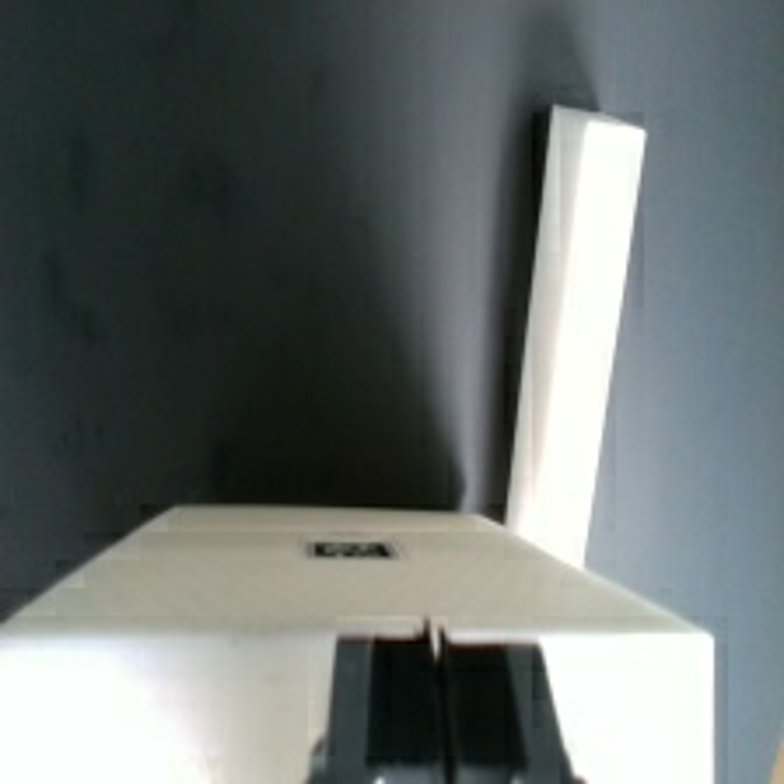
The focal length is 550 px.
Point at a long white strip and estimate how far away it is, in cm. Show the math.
Location: (593, 162)
Edge pixels: (530, 332), (613, 342)
Apparent span = sqrt((613 - 530)^2 + (342 - 332)^2) = 84 px
Actual span ≈ 3.1 cm
Depth = focal length * actual span / apparent span = 550 * 3.1 / 84 = 20.3 cm
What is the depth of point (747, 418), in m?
0.250
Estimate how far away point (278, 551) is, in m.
0.163
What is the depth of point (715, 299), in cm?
23.5
